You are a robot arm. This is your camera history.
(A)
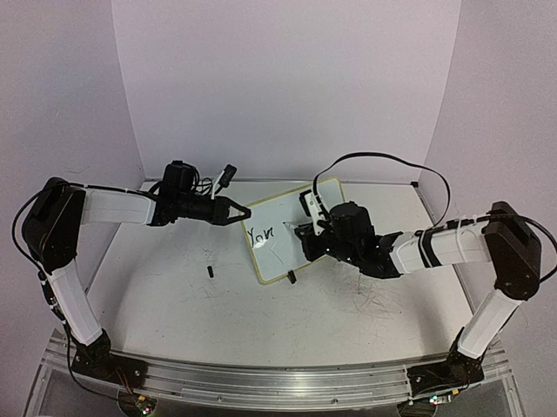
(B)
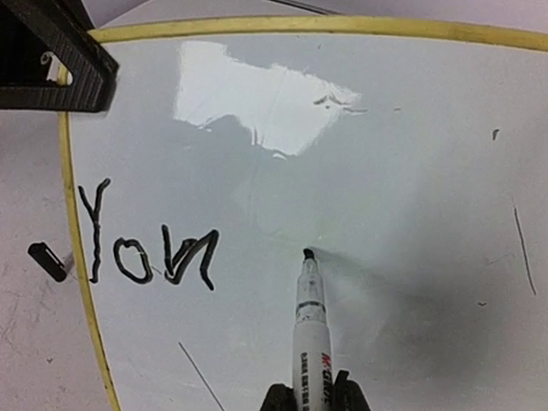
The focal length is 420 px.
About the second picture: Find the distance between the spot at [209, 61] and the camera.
0.124 metres
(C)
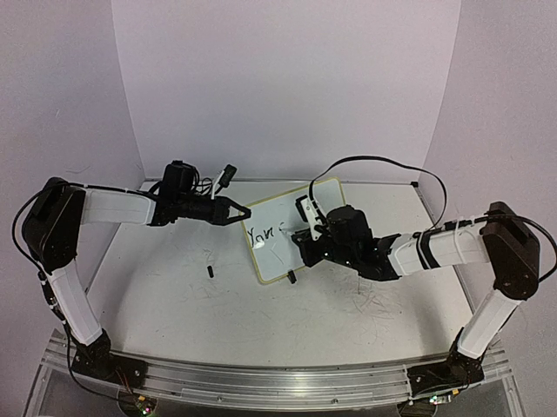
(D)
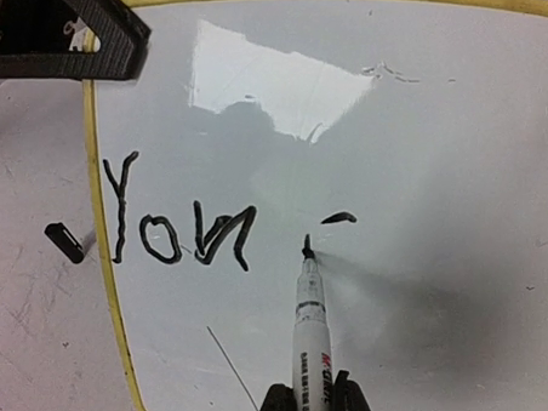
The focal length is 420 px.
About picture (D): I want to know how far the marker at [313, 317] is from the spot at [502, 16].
0.096 metres
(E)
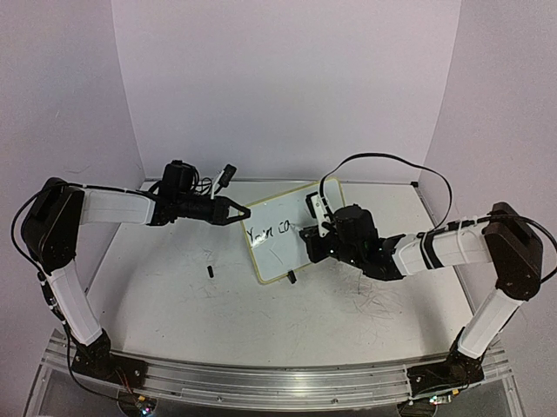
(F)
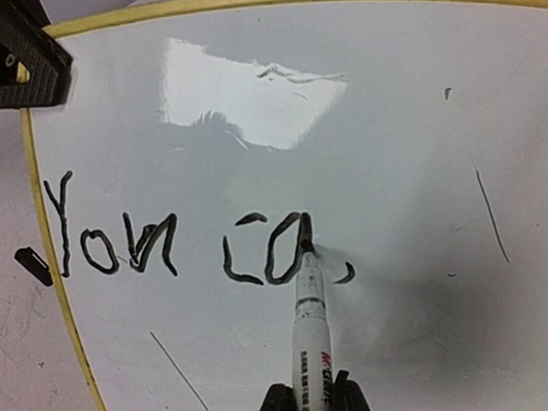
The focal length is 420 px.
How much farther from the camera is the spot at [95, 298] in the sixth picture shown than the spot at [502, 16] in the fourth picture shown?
0.068 metres
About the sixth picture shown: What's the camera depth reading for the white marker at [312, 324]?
0.108 metres
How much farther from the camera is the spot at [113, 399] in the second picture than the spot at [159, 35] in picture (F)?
0.066 metres
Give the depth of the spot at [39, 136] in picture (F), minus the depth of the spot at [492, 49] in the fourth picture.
0.047 metres
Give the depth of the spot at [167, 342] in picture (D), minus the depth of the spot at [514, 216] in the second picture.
0.050 metres
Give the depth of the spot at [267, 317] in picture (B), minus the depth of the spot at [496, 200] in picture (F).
0.035 metres
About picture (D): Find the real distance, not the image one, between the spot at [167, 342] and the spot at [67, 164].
0.281 metres
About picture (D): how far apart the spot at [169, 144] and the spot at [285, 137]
0.040 metres
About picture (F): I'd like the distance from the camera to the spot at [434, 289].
0.124 metres
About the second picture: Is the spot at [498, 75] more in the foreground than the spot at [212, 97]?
yes
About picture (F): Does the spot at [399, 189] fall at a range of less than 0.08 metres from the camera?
no
